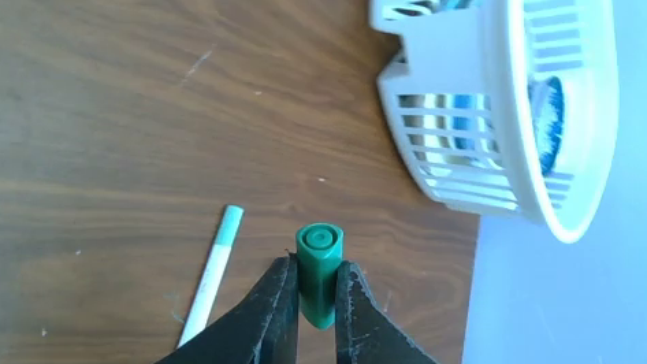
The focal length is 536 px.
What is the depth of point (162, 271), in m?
0.35
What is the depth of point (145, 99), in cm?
33.6
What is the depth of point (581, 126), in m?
0.72
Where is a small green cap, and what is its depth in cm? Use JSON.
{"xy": [319, 260], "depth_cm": 13.3}
